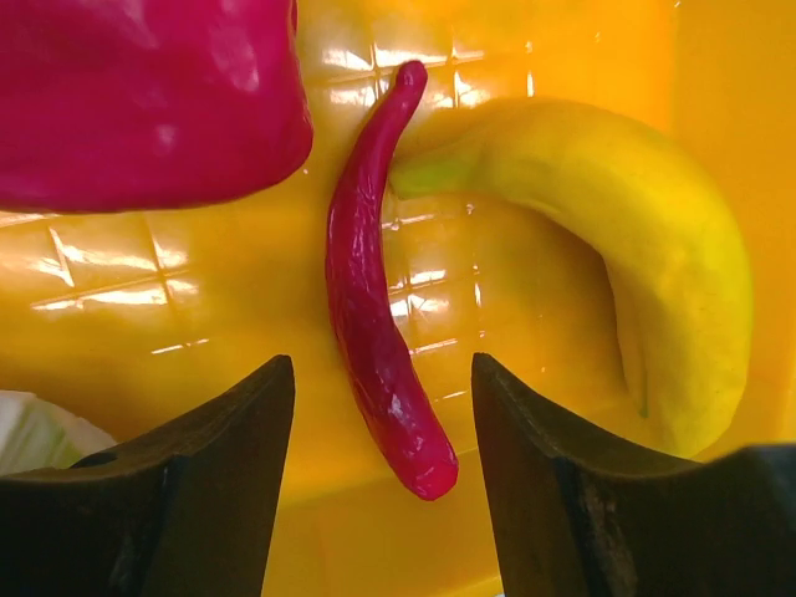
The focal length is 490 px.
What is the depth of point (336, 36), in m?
0.152
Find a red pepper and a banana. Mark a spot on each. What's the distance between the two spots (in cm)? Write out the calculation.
Red pepper: at (393, 404), depth ≈ 16.9 cm
Banana: at (603, 174), depth ≈ 12.5 cm
Gap in the image plane ≈ 8.8 cm
Depth gap = 16.9 - 12.5 = 4.4 cm
Total distance = √(gap in the image plane² + depth gap²) = √(8.8² + 4.4²) = 9.8 cm
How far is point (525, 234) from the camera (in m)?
0.192
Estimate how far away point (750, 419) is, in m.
0.188
